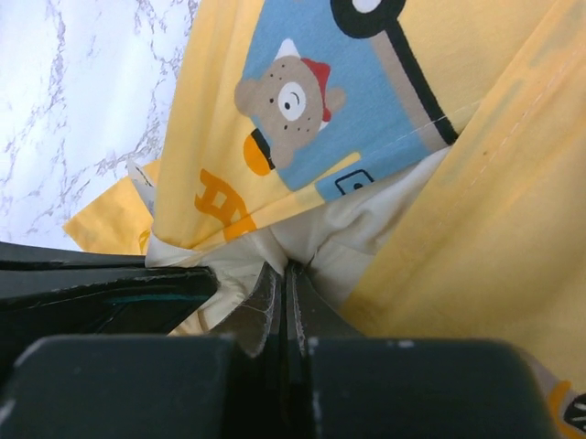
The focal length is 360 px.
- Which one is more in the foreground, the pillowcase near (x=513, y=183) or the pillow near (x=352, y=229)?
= pillowcase
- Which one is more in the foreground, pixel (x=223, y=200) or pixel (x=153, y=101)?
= pixel (x=223, y=200)
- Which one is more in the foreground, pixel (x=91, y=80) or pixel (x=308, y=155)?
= pixel (x=308, y=155)
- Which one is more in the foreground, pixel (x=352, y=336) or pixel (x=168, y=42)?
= pixel (x=352, y=336)
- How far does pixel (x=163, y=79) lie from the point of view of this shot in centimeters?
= 26.3
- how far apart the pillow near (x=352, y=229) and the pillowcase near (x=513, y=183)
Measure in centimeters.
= 4.5
